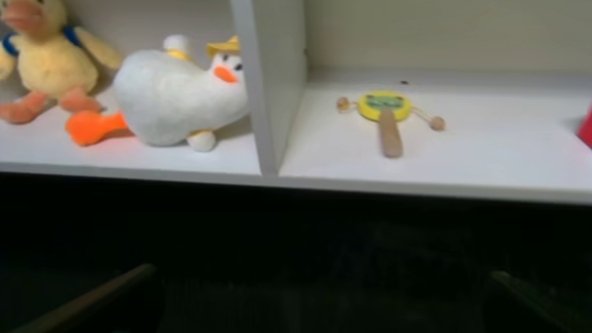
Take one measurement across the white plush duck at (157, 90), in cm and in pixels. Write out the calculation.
Physical span ~ 7.8 cm
Edge pixels: (157, 146), (158, 51)
Apparent span = sqrt((158 - 157)**2 + (146 - 51)**2) = 95 px
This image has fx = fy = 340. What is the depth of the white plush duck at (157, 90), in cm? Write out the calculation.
Depth = focal length * physical span / apparent span = 340 * 7.8 / 95 = 27.9 cm
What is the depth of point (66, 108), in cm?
32.9
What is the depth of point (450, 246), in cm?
30.7
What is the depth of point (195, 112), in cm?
26.5
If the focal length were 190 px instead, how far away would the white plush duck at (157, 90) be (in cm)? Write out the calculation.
Depth = focal length * physical span / apparent span = 190 * 7.8 / 95 = 15.6 cm
